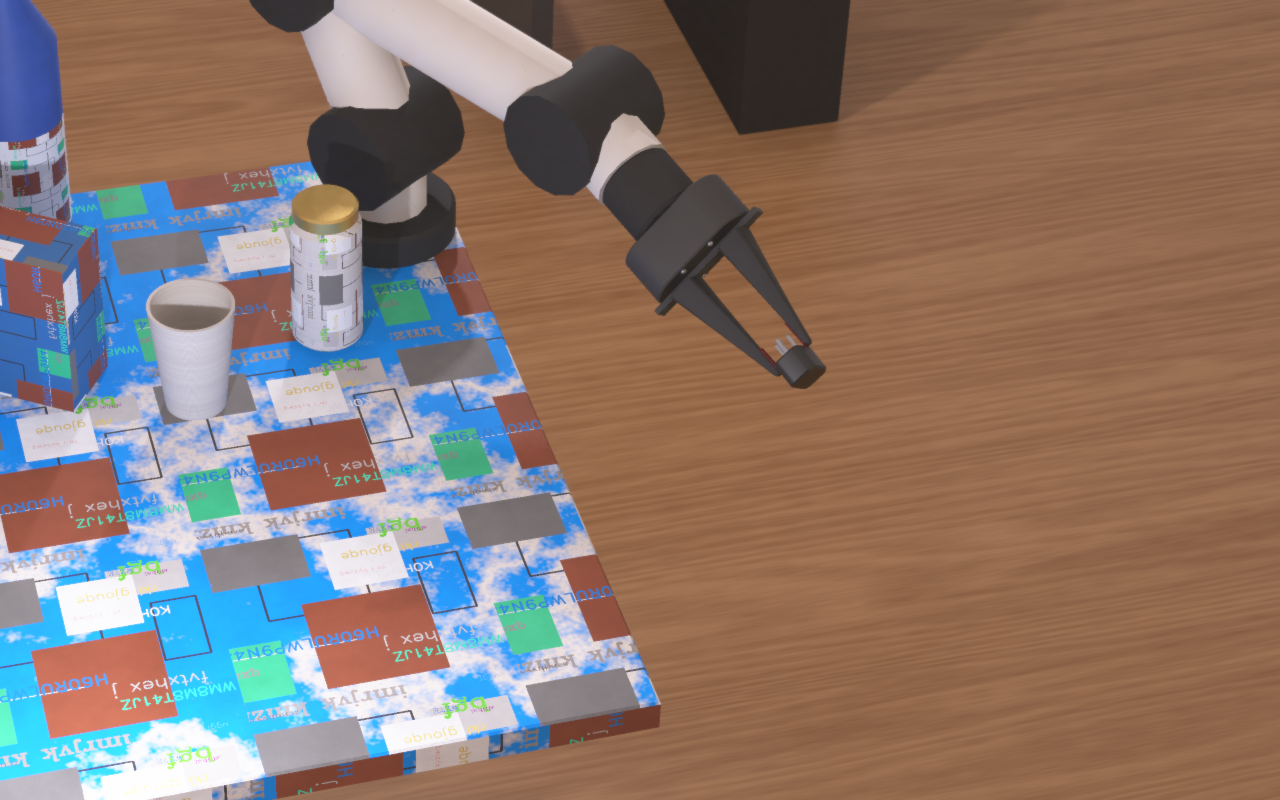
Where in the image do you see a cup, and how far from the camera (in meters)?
[192,345], 2.683 meters

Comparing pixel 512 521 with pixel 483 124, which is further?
pixel 483 124

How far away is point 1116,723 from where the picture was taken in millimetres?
3850

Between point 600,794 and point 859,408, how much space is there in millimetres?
806

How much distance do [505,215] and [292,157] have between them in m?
0.34

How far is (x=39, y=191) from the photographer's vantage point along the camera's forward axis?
283.3cm

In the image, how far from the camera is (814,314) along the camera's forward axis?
4.45m

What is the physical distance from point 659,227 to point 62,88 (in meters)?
2.26

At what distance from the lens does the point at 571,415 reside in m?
4.25

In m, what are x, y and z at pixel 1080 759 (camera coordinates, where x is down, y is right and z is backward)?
(0.432, 0.529, -3.801)

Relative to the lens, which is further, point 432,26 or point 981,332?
point 981,332

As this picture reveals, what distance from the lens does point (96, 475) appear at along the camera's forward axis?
2.69 metres

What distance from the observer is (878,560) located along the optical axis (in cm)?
405.8

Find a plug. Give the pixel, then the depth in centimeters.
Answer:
(799,364), 268.8 centimeters

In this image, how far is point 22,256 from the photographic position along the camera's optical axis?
8.748 ft

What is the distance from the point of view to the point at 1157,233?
4.63m

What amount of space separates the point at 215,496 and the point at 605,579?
13.45 inches

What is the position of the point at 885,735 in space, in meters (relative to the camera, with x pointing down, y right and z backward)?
(0.405, 0.296, -3.817)

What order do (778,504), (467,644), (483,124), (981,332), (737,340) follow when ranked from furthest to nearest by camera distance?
(483,124) > (981,332) > (778,504) > (737,340) > (467,644)
